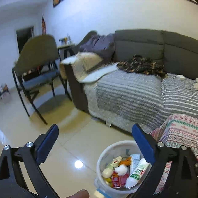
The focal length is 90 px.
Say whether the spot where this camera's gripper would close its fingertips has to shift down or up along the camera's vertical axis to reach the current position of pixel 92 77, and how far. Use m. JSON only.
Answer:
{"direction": "up", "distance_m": 0.186}

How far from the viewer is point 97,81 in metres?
0.61

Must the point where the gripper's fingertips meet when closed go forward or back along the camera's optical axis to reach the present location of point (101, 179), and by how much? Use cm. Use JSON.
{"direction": "forward", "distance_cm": 5.9}

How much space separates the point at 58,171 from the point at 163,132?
658 mm

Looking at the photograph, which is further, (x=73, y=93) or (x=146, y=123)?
(x=73, y=93)

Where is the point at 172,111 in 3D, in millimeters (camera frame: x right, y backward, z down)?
(356, -350, 59)

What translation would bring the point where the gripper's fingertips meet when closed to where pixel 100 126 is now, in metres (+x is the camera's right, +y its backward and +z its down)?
(0.017, -0.618, 0.192)

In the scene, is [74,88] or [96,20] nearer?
[74,88]

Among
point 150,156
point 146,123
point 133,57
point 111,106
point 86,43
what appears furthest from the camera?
point 86,43

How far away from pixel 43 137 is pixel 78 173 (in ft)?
1.83

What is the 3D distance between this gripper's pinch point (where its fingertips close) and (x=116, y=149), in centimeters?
22.8

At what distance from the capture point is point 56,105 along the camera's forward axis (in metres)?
1.09

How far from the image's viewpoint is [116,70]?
69.6cm

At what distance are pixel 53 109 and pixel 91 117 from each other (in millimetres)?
498

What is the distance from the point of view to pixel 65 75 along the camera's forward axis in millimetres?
776

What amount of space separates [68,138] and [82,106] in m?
0.32

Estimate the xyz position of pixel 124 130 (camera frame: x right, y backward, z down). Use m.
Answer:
(0.184, -0.627, 0.222)

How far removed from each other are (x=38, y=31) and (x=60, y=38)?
143.9 centimetres

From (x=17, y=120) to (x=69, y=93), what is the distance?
0.88 meters

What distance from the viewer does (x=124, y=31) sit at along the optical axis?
847 mm

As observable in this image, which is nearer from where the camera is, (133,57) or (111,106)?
(111,106)

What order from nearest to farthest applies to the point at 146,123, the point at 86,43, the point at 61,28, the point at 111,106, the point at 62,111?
1. the point at 146,123
2. the point at 111,106
3. the point at 86,43
4. the point at 62,111
5. the point at 61,28

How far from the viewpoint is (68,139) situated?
0.67m

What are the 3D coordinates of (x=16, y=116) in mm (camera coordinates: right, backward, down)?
(-1200, -959, 257)

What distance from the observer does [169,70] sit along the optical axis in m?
0.65

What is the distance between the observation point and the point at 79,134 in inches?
27.47

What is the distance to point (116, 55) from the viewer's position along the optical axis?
0.90 metres
